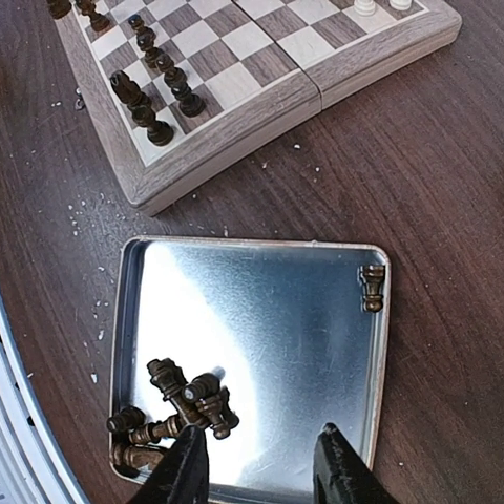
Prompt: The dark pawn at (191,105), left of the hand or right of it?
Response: left

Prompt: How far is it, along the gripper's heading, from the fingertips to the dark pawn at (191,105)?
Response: 6.7 in

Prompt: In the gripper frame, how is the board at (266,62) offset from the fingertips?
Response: right: 0.2 in, up: 4.5 in, forward: 7.5 in

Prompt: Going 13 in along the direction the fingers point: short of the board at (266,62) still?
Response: no

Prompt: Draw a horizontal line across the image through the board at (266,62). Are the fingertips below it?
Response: yes

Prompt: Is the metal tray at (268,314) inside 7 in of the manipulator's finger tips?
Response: yes

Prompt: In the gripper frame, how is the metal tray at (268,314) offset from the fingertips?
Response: right: 0.3 in, down: 1.4 in, forward: 4.6 in

